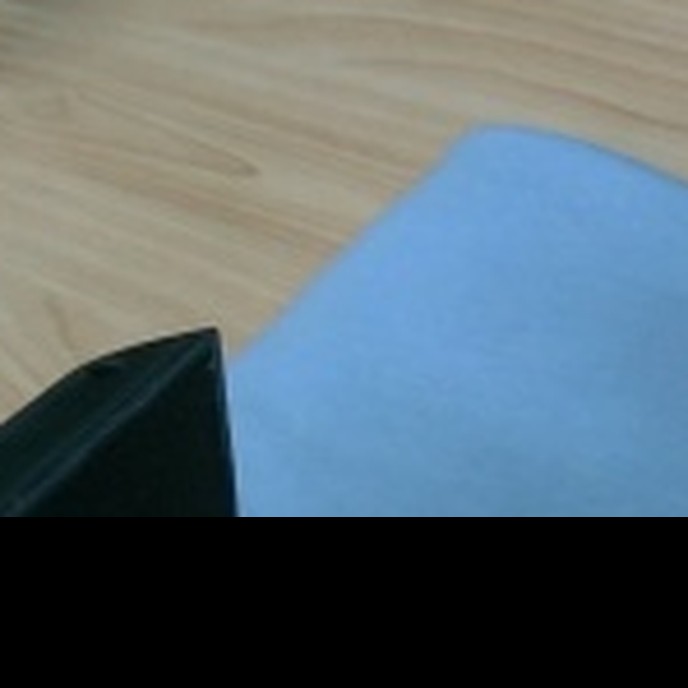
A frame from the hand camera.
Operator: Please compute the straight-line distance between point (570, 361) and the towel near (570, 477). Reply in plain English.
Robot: The estimated distance from the towel near (570, 477) to point (570, 361) is 1.9cm.
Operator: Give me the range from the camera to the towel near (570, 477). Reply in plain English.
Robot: The distance from the camera to the towel near (570, 477) is 13.6cm.
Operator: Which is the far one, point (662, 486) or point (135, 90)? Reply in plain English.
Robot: Depth comparison of point (662, 486) and point (135, 90): the farther is point (135, 90).
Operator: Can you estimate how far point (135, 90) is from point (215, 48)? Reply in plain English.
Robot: The Euclidean distance from point (215, 48) to point (135, 90) measures 2.8cm.
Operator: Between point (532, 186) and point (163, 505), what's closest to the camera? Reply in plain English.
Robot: Between point (532, 186) and point (163, 505), the lens is nearest to point (163, 505).
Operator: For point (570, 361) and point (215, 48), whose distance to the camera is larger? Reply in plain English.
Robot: Comparing how far point (570, 361) and point (215, 48) are from the camera, the farther is point (215, 48).
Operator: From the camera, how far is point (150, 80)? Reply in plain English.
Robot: Point (150, 80) sits 34.5cm from the camera.
